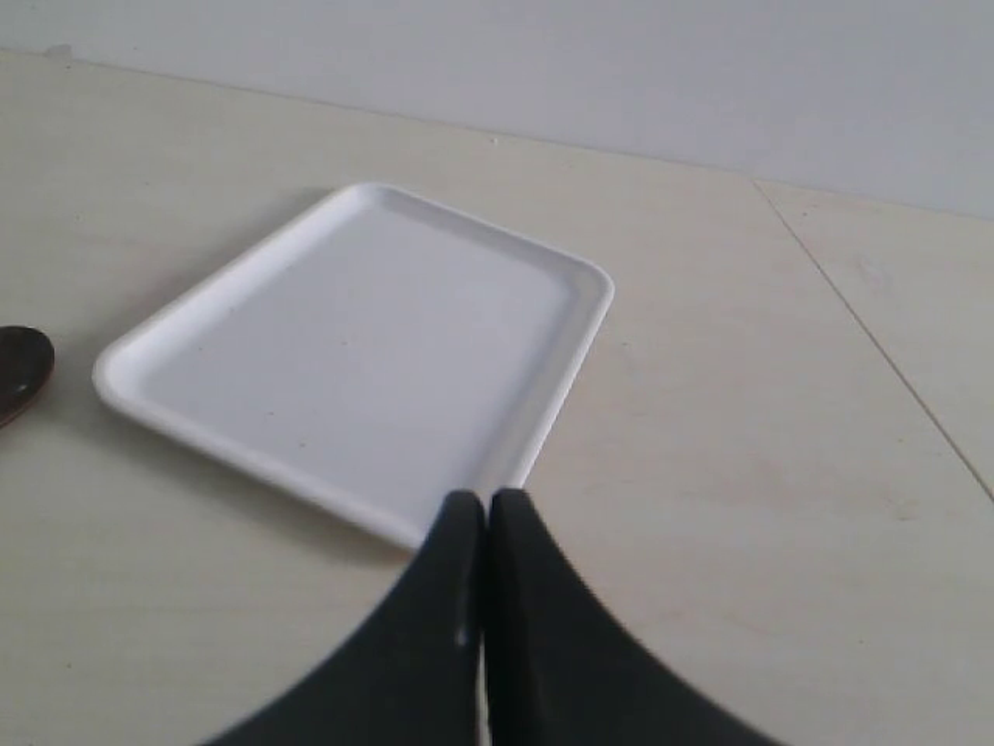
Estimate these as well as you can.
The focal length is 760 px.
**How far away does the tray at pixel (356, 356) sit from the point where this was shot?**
39.2 cm.

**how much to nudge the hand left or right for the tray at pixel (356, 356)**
Probably 6.7 cm left.

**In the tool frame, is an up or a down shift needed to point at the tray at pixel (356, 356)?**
Move the gripper down.

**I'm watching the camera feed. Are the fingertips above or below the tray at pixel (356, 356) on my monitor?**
In the picture, the fingertips are below the tray at pixel (356, 356).

